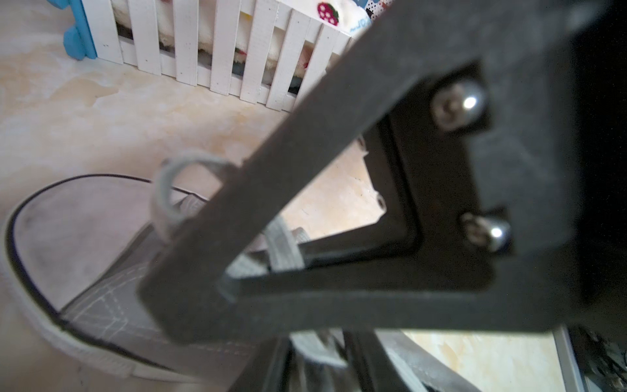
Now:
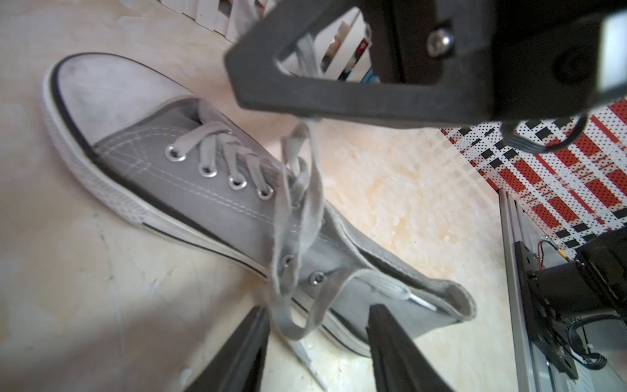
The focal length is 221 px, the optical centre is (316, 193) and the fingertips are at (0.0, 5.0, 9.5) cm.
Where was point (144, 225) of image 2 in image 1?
[133, 377]
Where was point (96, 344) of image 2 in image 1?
out of view
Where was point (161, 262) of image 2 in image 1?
out of view
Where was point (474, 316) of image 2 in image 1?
out of view
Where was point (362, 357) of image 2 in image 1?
out of view
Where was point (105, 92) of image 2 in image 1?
[69, 241]
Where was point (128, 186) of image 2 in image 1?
[108, 347]
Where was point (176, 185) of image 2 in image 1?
[160, 341]
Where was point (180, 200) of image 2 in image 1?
[168, 354]
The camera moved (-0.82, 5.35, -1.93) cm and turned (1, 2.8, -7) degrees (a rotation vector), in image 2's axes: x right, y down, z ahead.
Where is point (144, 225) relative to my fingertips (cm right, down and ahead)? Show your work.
Same point in image 1: (133, 377)
Lens distortion: small
Without the rotation = (133, 377) rotated by (-1, -2.8, 7) degrees = (88, 366)
Disparity in y = 366 - 225 = 141 px
Pixels from centre = 366 - 193 = 173 px
Depth = (focal length * move down - pixels from centre * move ahead) / disparity = (221 * 5.35 - 173 * (-1.93)) / 141 = (1182.35 - (-333.89)) / 141 = 1516.24 / 141 = 10.8 cm
Right of the camera = (x - centre x) * depth / focal length = (144 - 316) * 10.8 / 221 = -8.4 cm
Down from the camera = (y - centre y) * depth / focal length = (225 - 193) * 10.8 / 221 = 1.6 cm
Offset = (right, down, depth) - fingertips = (-8.4, 1.6, 10.8) - (0.0, 5.0, 9.5) = (-8.4, -3.4, 1.3) cm
Between the fingers? no
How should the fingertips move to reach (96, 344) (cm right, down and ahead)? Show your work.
Same point in image 1: out of view, so can't triangulate
Estimated depth ≈ 9.3 cm
Right of the camera ≈ -9.3 cm
Down from the camera ≈ 6.0 cm
Offset = (right, down, depth) - fingertips = (-9.3, 6.0, 9.3) - (0.0, 5.0, 9.5) = (-9.3, 1.0, -0.2) cm
Between the fingers? no
